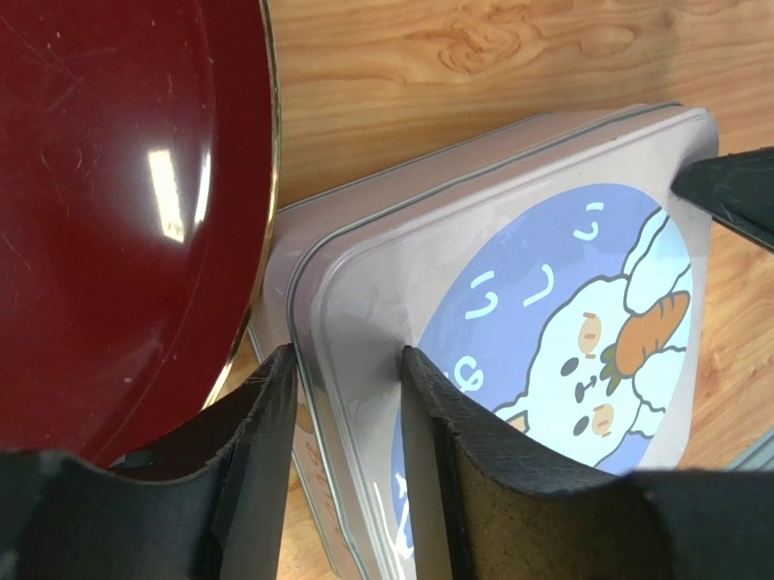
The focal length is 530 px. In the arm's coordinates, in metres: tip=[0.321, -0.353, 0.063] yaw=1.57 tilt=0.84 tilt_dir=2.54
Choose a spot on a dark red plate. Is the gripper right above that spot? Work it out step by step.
Dark red plate: pixel (10, 182)
Going straight down, the gripper lands at: (348, 361)
Error right in the picture ≈ -0.077 m
Error up in the picture ≈ 0.049 m
Picture right, in the arm's axes = (cos(yaw), sin(yaw)) = (cos(1.57), sin(1.57)) = (0.001, 1.000)
Picture up, in the arm's axes = (-sin(yaw), cos(yaw)) = (-1.000, 0.001)
Move = error right · picture right + error up · picture up = -0.077 · (0.001, 1.000) + 0.049 · (-1.000, 0.001) = (-0.049, -0.077) m
Target = tip + move = (0.321, -0.353) + (-0.049, -0.077) = (0.272, -0.430) m
Distance to move = √((-0.049)² + (-0.077)²) = 0.091 m
Lined up (within 0.02 m)? 0.091 ≥ 0.02, so no
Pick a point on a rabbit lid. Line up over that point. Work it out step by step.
Rabbit lid: pixel (555, 302)
Going straight down, the gripper lands at: (348, 361)
Error right in the picture ≈ 0.078 m
Error up in the picture ≈ 0.010 m
Picture right, in the arm's axes = (cos(yaw), sin(yaw)) = (cos(1.57), sin(1.57)) = (0.001, 1.000)
Picture up, in the arm's axes = (-sin(yaw), cos(yaw)) = (-1.000, 0.001)
Move = error right · picture right + error up · picture up = 0.078 · (0.001, 1.000) + 0.010 · (-1.000, 0.001) = (-0.010, 0.078) m
Target = tip + move = (0.321, -0.353) + (-0.010, 0.078) = (0.311, -0.275) m
Distance to move = √((-0.010)² + 0.078²) = 0.079 m
Lined up before the move (within 0.02 m)? 0.079 ≥ 0.02, so no
